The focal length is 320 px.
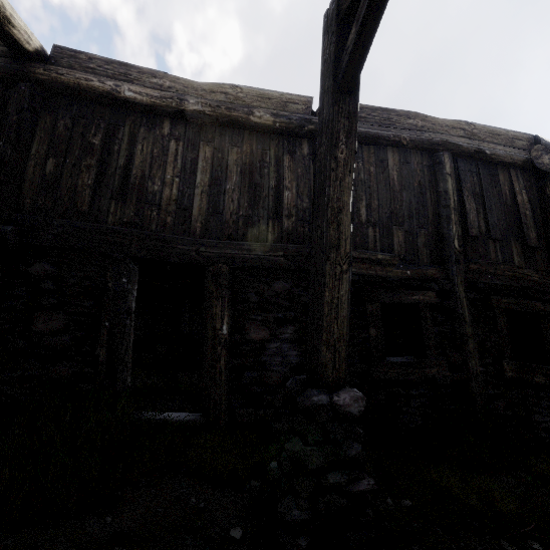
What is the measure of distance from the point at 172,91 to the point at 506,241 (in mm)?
6579

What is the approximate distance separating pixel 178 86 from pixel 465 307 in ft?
20.2

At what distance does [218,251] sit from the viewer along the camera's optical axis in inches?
195

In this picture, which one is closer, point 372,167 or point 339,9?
point 339,9

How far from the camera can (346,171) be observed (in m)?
2.96

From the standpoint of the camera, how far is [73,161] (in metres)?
4.86

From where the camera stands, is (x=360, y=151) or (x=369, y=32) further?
(x=360, y=151)

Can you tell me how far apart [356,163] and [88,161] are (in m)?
4.41

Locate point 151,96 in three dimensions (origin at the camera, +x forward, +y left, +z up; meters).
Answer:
(5.28, 2.01, 2.86)

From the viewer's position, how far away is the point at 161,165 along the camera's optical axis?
5.17 meters

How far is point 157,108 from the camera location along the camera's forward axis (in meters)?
5.32

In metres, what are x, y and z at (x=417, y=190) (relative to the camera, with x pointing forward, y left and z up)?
(6.02, -2.59, 1.54)

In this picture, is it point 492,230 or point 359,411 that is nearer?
point 359,411

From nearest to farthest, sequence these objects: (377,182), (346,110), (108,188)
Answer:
1. (346,110)
2. (108,188)
3. (377,182)

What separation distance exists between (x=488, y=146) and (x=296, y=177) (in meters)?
4.00

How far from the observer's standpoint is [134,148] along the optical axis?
16.9 feet

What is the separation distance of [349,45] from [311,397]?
2.95 metres

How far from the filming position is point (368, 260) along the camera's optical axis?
214 inches

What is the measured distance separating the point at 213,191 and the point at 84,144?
6.61 ft

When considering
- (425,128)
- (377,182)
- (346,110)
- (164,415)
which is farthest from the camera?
(425,128)

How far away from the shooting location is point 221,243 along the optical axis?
500 centimetres

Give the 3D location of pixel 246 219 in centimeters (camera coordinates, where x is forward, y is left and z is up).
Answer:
(523, 47, 89)

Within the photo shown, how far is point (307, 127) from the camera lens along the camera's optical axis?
578 centimetres
